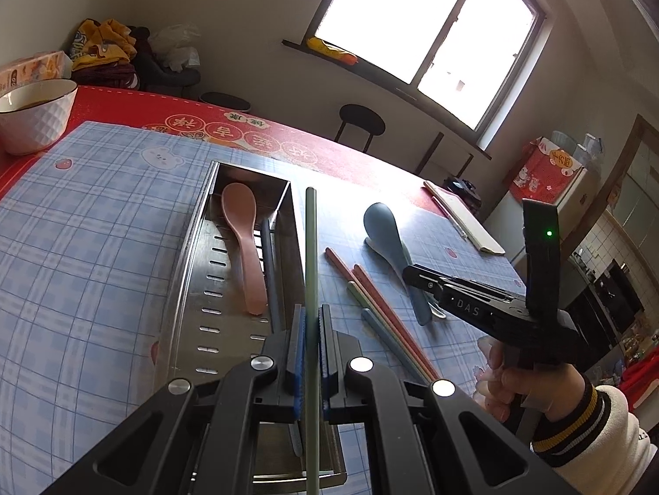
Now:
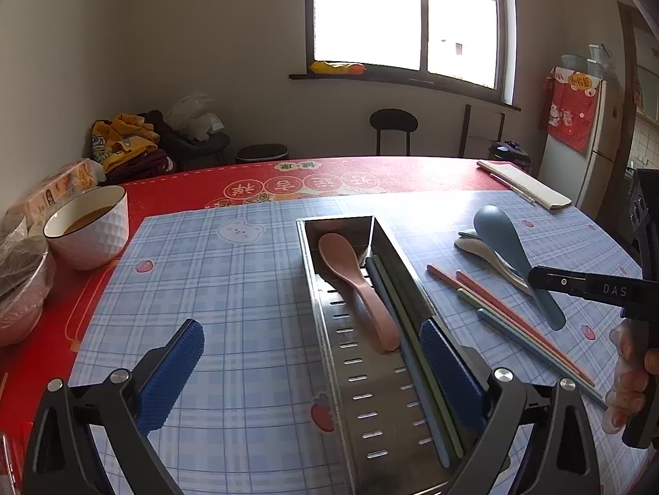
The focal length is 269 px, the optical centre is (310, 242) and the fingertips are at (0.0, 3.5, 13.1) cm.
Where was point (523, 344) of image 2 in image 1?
[402, 361]
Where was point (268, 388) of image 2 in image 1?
[120, 309]
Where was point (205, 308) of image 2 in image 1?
[97, 216]
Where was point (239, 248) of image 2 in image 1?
[152, 172]
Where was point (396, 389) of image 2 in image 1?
[245, 355]
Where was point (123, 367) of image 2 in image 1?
[8, 252]
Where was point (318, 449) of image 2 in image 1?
[148, 388]
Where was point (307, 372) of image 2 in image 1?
[162, 306]
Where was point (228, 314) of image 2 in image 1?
[114, 228]
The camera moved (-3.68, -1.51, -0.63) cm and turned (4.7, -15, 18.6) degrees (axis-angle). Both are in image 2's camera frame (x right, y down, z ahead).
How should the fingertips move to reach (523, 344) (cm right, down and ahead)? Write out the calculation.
Match in image 1: (402, 361)
Lens distortion: too large to triangulate
Depth ≈ 18.6 cm
Right of the camera ≈ 20.8 cm
Down from the camera ≈ 10.0 cm
Offset = (right, down, depth) - fingertips = (20.8, 10.0, 18.6) - (0.0, 3.5, 13.1) = (20.8, 6.5, 5.5) cm
Between the fingers? no
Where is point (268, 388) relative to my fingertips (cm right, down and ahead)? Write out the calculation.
Match in image 1: (120, 309)
Lens distortion: too large to triangulate
Depth ≈ 18.0 cm
Right of the camera ≈ -3.2 cm
Down from the camera ≈ 11.0 cm
Offset = (right, down, depth) - fingertips = (-3.2, 11.0, 18.0) - (0.0, 3.5, 13.1) = (-3.2, 7.5, 4.9) cm
Between the fingers? no
